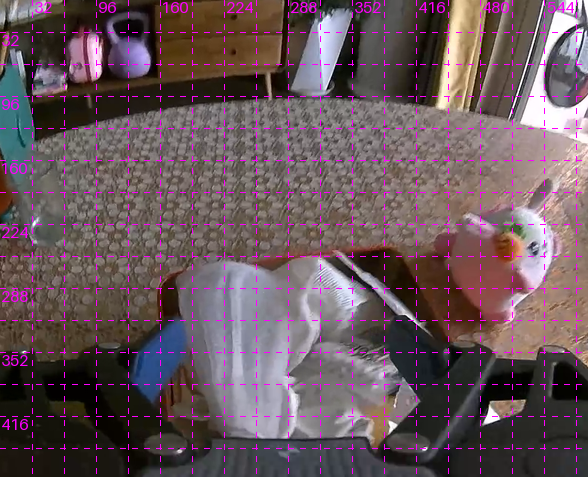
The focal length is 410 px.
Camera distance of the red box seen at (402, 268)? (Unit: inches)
~12.0 inches
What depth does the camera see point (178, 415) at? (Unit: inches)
~8.5 inches
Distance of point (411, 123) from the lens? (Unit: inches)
~24.4 inches
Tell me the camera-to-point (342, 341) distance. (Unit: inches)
~10.1 inches
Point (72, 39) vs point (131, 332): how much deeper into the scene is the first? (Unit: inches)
~37.9 inches
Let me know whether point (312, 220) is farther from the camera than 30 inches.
no
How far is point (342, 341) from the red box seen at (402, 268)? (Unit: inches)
~3.3 inches
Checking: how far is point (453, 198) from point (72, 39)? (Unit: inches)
~58.2 inches
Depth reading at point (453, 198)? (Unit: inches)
~18.9 inches
